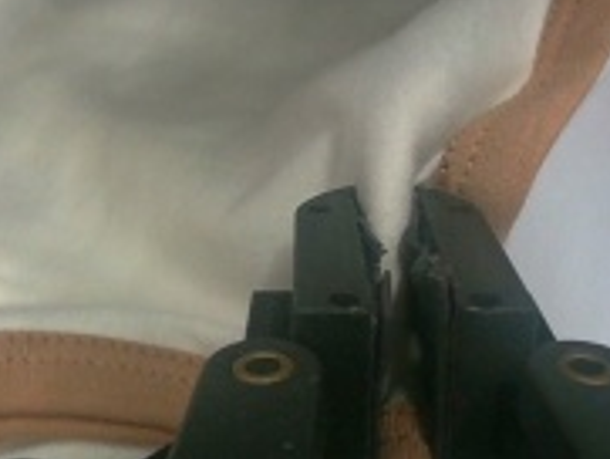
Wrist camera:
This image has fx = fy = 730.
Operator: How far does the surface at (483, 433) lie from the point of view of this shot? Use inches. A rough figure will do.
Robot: roughly 3 in
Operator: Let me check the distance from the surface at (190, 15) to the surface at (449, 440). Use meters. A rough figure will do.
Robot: roughly 0.12 m
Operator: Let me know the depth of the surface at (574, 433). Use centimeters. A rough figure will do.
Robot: roughly 6 cm
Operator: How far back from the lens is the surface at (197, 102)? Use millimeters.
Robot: roughly 153 mm
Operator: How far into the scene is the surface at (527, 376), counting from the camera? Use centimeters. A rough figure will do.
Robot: roughly 7 cm
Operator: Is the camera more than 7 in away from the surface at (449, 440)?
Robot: nope
